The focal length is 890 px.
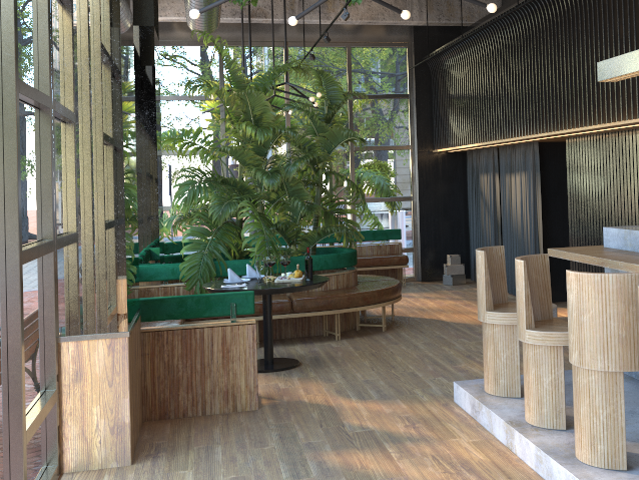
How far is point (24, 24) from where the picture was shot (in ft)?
16.1

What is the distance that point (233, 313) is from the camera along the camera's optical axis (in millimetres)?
6629

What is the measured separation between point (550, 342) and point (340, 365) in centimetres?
325

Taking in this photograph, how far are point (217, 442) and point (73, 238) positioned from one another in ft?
5.15

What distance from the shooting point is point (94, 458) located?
5546 millimetres

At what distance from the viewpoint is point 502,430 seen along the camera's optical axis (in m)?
5.40

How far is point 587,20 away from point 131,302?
4.89m

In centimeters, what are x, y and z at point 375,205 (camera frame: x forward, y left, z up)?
(1403, -87, 53)

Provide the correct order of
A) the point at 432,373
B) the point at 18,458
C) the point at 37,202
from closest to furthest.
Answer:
the point at 18,458 < the point at 37,202 < the point at 432,373

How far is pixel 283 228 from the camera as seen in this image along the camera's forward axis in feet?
31.9

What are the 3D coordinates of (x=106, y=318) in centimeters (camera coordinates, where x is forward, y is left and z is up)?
(551, 122, -44)

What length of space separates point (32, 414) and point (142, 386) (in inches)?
66.8

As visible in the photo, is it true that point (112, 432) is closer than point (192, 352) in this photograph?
Yes

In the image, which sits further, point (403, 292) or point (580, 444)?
point (403, 292)

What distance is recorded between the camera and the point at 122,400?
18.2 ft

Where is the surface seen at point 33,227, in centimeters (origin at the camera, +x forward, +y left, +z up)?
(511, 152, 8)

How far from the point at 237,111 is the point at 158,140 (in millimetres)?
920

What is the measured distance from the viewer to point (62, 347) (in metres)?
5.49

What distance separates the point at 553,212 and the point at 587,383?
6.81 meters

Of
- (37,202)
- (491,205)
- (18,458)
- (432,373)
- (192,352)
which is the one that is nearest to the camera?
(18,458)

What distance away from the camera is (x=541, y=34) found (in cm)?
910

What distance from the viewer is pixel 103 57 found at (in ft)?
17.8

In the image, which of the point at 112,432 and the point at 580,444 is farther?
the point at 112,432
